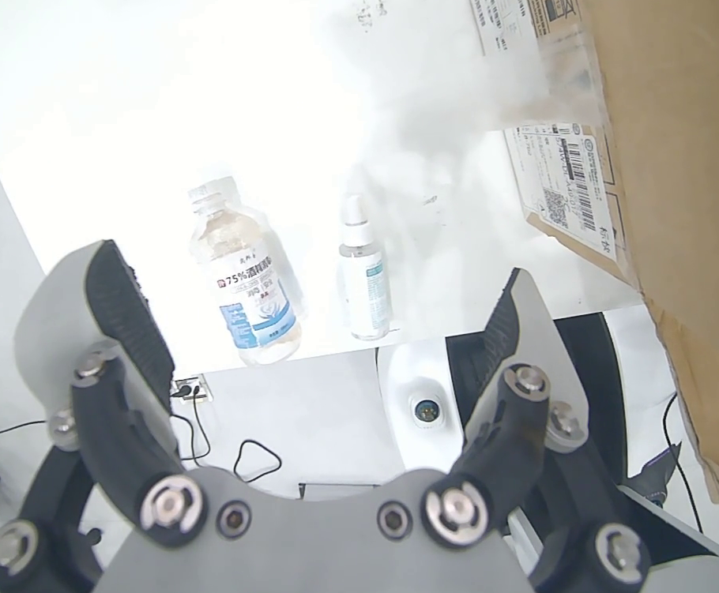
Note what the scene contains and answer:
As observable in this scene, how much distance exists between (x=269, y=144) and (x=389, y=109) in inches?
4.44

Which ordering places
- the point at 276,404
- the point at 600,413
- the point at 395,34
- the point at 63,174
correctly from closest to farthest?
the point at 395,34 < the point at 63,174 < the point at 600,413 < the point at 276,404

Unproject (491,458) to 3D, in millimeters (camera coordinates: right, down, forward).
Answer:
(25, 30, 76)

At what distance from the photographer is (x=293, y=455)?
4.293 feet

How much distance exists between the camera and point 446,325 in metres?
0.414

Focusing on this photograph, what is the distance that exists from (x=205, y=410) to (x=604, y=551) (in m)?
1.334

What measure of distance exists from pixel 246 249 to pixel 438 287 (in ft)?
0.639

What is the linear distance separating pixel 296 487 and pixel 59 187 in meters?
1.284

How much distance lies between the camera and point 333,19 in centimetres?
28.5

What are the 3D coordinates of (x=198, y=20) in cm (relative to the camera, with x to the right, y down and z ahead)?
(-13.6, -23.6, 28.2)

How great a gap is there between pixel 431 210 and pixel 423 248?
38 mm

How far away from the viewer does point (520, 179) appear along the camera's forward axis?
33.3 cm

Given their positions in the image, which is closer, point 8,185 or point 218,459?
point 8,185

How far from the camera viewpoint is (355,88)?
0.309 meters

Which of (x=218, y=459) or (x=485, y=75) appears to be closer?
(x=485, y=75)

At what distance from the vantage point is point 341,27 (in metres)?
0.288

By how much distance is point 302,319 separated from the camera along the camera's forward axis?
41.0 centimetres

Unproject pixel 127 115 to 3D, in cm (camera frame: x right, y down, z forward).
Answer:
(-21.8, -17.0, 31.5)

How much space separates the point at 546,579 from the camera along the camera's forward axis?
0.074m

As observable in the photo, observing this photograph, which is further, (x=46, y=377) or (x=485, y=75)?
(x=485, y=75)

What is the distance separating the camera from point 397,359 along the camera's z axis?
76.4 centimetres

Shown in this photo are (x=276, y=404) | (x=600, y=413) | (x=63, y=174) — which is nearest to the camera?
(x=63, y=174)

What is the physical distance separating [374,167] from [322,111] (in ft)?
0.222
